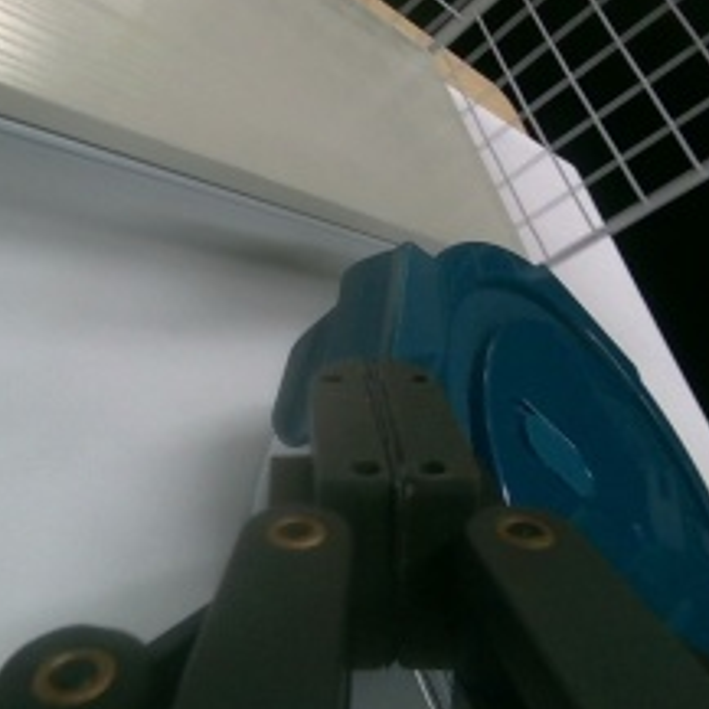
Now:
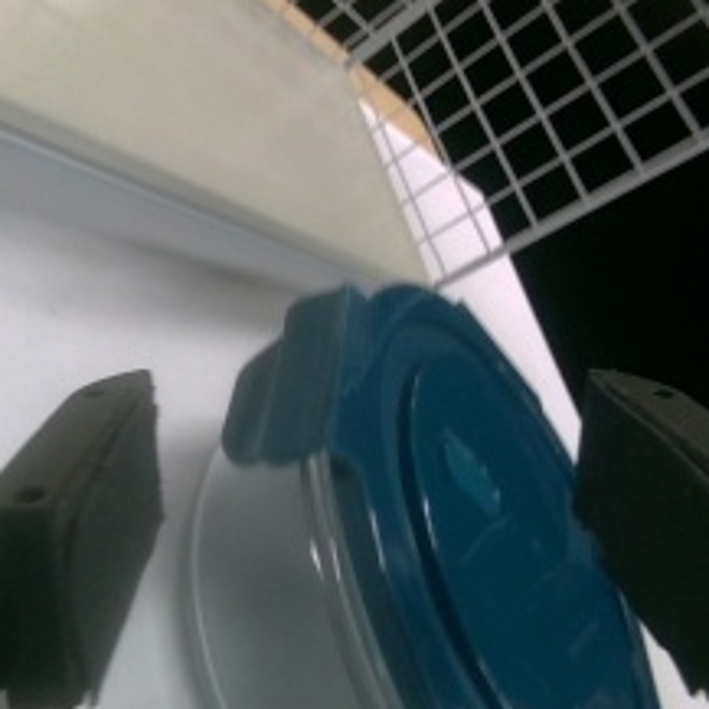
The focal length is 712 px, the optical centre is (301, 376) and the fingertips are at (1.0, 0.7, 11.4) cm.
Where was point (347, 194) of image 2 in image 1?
[440, 180]
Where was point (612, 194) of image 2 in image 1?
out of view
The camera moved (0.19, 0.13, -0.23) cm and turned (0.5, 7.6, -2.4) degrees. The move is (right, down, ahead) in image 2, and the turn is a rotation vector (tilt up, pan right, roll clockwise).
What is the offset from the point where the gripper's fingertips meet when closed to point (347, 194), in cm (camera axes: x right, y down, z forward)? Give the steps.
In image 1: (440, 180)
Lens distortion: small
Without the rotation = (440, 180) rotated by (-0.5, -7.6, 2.4) degrees = (351, 194)
Shift in x = 351 - 347 = 4 px, too small to triangulate
Depth by eye: about 33.3 cm
Right of the camera = (x - centre x) * depth / focal length = (347 - 301) * 33.3 / 712 = 2.2 cm
Down from the camera = (y - centre y) * depth / focal length = (194 - 376) * 33.3 / 712 = -8.5 cm
From the fingertips = (right, down, depth) - fingertips = (2.2, -8.5, 33.3) - (1.0, 0.7, 11.4) = (1.2, -9.2, 21.9) cm
Between the fingers? no
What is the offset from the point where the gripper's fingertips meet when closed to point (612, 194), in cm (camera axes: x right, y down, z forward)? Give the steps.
In image 1: out of view, so can't triangulate
Depth by eye: about 32.7 cm
Right of the camera = (x - centre x) * depth / focal length = (612 - 301) * 32.7 / 712 = 14.3 cm
Down from the camera = (y - centre y) * depth / focal length = (194 - 376) * 32.7 / 712 = -8.4 cm
From the fingertips = (right, down, depth) - fingertips = (14.3, -8.4, 32.7) - (1.0, 0.7, 11.4) = (13.3, -9.1, 21.3) cm
Between the fingers? no
